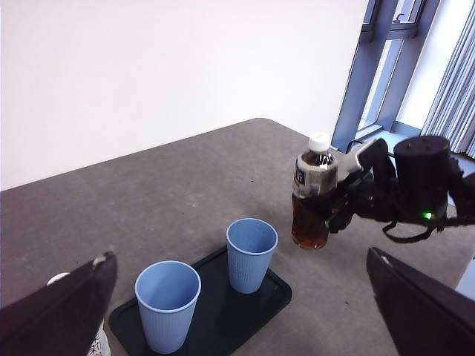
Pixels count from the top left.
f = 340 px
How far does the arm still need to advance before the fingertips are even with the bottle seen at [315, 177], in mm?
392 mm or so.

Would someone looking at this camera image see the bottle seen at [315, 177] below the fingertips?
No.

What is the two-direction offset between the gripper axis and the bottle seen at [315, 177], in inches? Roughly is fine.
The in-plane displacement from the gripper axis to the bottle seen at [315, 177] amounts to 4 in to the right and 4 in down.

